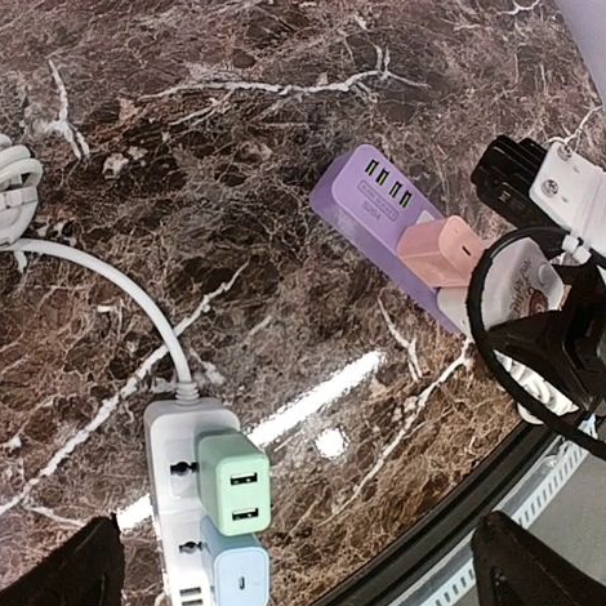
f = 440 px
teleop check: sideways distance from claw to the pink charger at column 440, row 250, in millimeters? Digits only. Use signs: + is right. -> +78
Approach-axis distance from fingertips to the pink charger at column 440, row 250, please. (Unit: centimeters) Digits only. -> 16.8
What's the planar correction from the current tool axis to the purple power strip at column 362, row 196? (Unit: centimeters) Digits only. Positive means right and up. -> (+3.9, +4.4)
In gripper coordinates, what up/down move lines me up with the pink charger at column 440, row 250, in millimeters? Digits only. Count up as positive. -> +21
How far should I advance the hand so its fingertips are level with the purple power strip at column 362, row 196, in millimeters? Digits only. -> 205
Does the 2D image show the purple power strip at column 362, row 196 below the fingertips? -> no
